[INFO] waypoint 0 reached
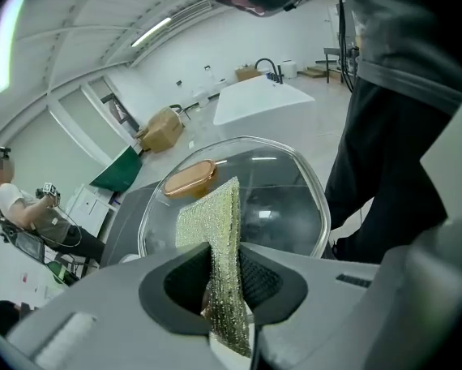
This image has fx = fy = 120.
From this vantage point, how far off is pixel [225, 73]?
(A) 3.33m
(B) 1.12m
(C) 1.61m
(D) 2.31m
(A)
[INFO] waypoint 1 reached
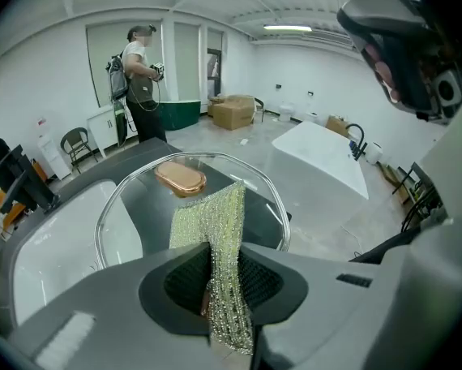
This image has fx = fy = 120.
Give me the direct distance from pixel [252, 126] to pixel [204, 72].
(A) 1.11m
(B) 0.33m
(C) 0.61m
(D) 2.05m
(D)
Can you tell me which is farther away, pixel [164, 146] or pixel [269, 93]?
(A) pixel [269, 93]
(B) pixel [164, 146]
(A)
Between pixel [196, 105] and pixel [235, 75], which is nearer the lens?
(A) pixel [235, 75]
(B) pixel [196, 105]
(B)
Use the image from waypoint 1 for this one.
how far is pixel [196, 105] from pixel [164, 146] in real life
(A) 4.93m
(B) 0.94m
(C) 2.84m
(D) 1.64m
(C)
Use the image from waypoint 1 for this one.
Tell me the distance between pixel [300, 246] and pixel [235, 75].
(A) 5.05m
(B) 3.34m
(A)
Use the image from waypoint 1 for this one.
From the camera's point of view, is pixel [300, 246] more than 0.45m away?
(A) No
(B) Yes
(B)
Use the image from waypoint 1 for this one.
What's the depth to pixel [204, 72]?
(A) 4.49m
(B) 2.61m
(B)
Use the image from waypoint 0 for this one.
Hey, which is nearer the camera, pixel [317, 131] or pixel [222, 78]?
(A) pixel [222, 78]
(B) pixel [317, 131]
(B)
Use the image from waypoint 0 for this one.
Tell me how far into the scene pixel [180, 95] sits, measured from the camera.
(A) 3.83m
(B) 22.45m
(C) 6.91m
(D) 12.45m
(A)
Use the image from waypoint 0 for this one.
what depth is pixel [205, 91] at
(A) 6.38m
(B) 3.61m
(B)
